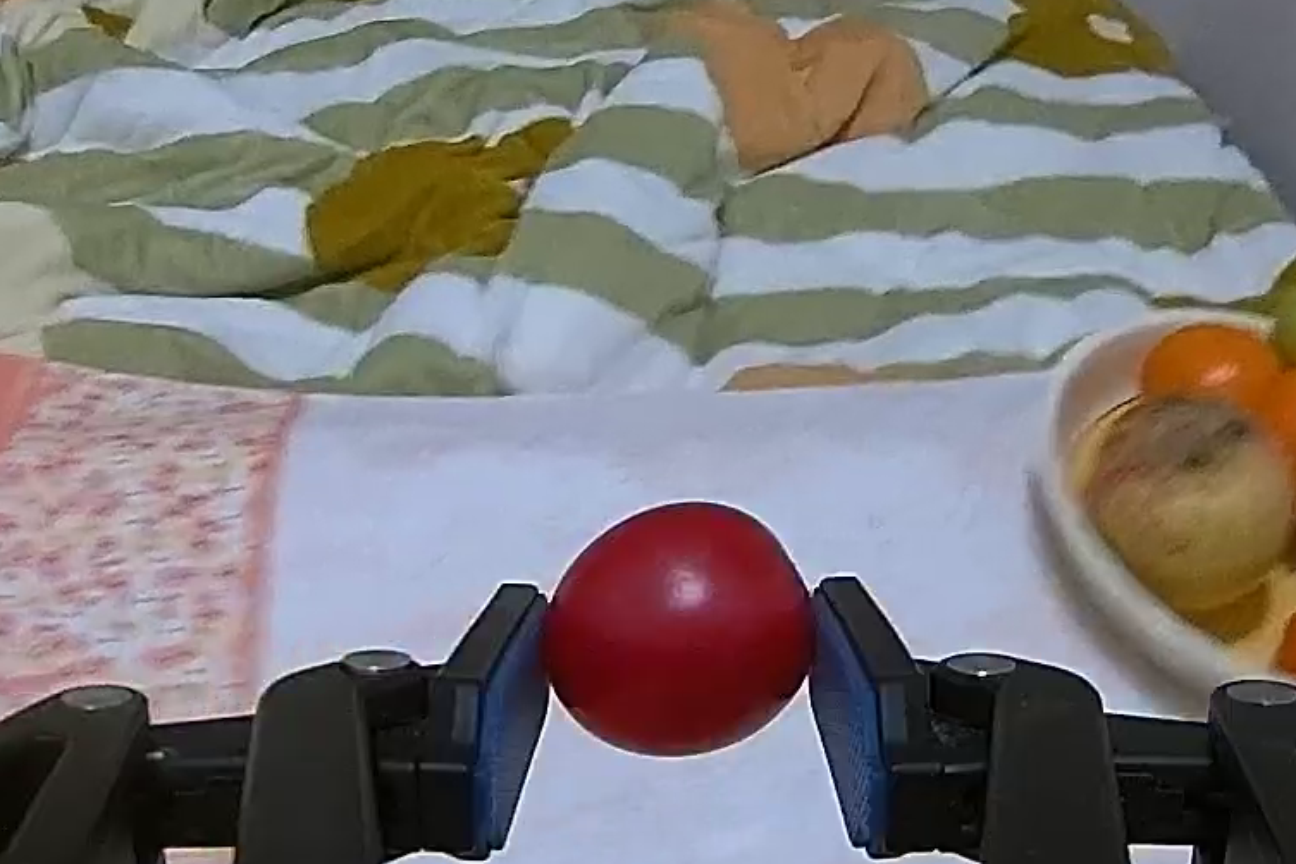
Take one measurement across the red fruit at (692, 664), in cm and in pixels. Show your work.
Real size ≈ 2.9 cm
Edge pixels: (621, 521), (732, 743)
Size in the image = √((732 - 621)² + (743 - 521)²) = 248 px
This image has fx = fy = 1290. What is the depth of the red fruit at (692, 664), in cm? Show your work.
Depth = focal length · real size / size in the image = 1290 · 2.9 / 248 = 15.1 cm
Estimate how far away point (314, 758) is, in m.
0.090
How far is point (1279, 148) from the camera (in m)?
1.229
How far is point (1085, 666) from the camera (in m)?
0.395
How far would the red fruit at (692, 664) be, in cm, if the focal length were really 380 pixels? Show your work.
Depth = focal length · real size / size in the image = 380 · 2.9 / 248 = 4.4 cm
